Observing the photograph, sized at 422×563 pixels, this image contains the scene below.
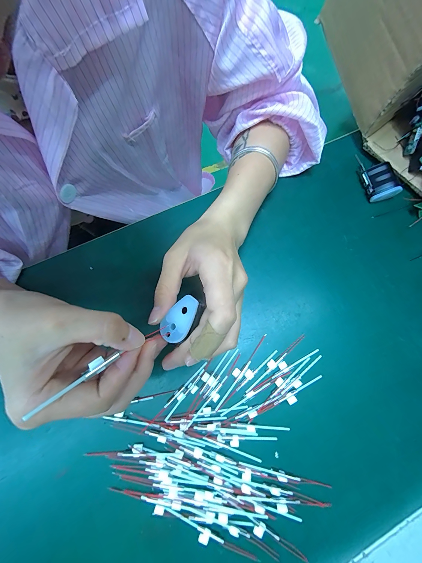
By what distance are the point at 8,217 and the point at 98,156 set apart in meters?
0.105

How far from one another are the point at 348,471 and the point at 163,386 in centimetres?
20.1

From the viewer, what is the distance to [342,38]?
1.073 feet

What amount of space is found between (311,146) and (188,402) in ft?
1.047

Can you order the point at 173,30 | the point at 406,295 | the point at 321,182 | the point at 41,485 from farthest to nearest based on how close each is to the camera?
the point at 321,182
the point at 406,295
the point at 41,485
the point at 173,30

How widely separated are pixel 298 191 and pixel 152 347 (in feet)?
0.895

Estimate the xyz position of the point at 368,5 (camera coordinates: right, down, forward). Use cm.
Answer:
(18.5, -32.5, 28.2)

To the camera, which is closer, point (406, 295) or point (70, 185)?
point (70, 185)

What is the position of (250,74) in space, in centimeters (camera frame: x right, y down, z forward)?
(3.7, -19.5, 22.6)

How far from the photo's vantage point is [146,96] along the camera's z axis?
22.6 centimetres

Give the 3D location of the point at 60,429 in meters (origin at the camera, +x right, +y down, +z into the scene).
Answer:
(-0.148, 0.145, 0.235)

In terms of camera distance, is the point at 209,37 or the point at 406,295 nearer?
the point at 209,37

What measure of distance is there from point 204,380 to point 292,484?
0.126m

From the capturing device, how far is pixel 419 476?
23.7 cm

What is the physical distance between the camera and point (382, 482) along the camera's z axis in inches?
9.24

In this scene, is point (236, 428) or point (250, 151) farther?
point (250, 151)

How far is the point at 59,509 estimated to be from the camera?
0.222 meters

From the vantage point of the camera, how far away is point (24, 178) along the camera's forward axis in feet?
0.717

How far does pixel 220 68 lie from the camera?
22.5cm

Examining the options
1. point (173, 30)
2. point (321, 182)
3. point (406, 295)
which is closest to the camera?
point (173, 30)

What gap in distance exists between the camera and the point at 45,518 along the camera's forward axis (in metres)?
0.221

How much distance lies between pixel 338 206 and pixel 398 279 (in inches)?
4.53

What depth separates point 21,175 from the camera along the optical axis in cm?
21.6
